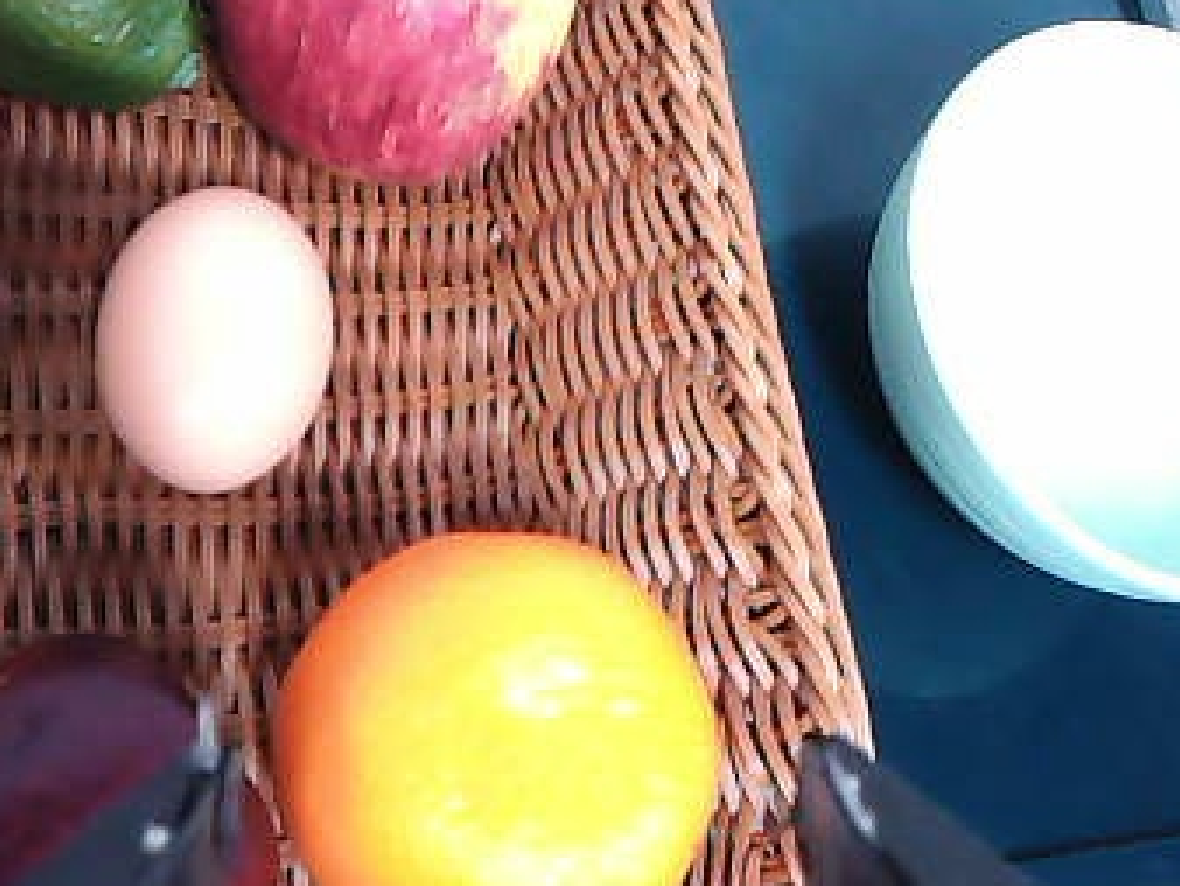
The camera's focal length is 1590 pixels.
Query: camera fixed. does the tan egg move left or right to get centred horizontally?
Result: Right.
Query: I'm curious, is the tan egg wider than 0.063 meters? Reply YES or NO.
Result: NO.
